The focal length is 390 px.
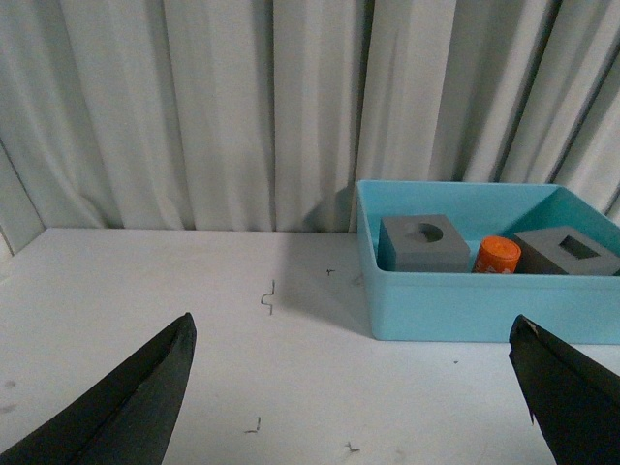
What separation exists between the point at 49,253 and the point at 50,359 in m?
0.232

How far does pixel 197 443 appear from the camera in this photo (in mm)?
340

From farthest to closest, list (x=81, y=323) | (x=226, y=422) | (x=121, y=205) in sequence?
(x=121, y=205), (x=81, y=323), (x=226, y=422)

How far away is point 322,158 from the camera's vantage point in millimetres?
565

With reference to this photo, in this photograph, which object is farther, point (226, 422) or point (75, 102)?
point (75, 102)

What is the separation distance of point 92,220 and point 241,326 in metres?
0.349

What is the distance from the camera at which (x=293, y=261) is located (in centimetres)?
57.6

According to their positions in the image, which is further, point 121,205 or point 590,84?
point 121,205

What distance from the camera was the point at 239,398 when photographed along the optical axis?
37.9 centimetres

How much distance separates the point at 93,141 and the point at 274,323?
1.240ft

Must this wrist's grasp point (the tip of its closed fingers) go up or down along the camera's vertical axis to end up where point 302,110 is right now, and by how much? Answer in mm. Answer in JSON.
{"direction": "up", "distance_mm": 192}

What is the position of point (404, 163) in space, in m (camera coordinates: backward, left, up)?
(-0.565, -0.138, 0.110)

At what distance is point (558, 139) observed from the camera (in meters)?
0.552

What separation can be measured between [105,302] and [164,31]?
1.153 feet

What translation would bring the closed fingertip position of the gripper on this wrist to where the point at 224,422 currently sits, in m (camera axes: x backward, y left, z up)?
(-0.255, 0.088, -0.150)

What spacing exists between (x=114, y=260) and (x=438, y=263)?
45.8cm

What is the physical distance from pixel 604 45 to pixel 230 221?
1.851 ft

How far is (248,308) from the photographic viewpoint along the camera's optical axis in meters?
0.490

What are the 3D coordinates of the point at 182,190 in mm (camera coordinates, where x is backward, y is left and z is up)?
(-607, 200, 75)

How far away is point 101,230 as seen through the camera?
25.47 inches

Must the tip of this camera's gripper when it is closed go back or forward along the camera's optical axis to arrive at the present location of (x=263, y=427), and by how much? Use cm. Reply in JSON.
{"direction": "forward", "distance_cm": 25.2}

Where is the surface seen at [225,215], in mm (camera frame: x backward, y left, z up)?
(-628, 137, 37)

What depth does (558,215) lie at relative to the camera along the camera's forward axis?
57.5 cm

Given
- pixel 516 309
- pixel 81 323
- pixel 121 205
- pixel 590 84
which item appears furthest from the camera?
pixel 121 205

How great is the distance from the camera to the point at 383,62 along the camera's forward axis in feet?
1.572

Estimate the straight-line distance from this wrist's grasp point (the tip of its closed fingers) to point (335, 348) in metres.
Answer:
0.350

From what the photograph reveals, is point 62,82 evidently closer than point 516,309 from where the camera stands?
No
